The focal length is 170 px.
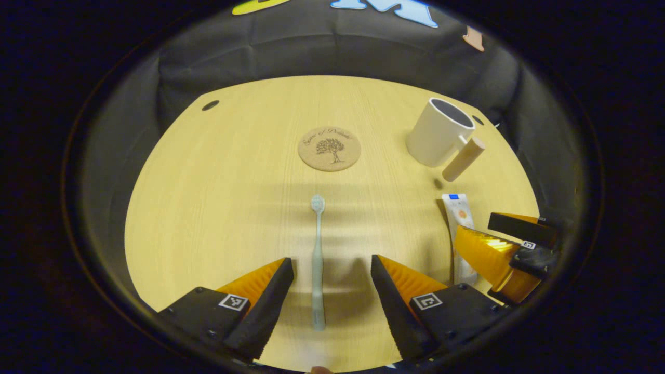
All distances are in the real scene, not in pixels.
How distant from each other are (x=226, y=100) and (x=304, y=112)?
0.856 ft

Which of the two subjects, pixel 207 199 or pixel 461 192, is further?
pixel 461 192

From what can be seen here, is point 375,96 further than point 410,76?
No

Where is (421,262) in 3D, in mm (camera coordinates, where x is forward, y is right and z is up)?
(162, 107, -96)

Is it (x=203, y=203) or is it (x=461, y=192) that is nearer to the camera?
(x=203, y=203)

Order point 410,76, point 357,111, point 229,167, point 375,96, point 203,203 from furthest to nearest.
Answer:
point 410,76 → point 375,96 → point 357,111 → point 229,167 → point 203,203

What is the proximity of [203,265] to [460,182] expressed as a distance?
1.333ft

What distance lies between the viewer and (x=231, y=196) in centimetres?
18.6

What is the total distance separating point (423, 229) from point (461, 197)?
0.290ft

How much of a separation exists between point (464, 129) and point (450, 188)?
0.112 metres

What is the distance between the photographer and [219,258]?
0.477 feet

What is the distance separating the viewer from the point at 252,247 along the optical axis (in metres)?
0.158

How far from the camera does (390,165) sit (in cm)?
22.9

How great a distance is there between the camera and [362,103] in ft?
1.034

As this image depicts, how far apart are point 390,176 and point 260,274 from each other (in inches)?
7.92

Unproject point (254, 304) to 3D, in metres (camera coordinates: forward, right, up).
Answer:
(0.067, -0.044, -0.073)

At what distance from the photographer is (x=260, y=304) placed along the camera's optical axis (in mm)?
67

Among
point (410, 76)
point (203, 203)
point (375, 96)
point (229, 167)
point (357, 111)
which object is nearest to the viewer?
point (203, 203)

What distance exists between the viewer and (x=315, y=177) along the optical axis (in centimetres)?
20.8

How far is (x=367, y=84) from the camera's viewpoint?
0.380 m

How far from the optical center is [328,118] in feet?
0.894

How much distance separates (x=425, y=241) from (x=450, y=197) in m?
0.081

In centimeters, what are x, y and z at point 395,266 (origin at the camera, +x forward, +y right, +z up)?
(11.7, 5.2, -6.9)
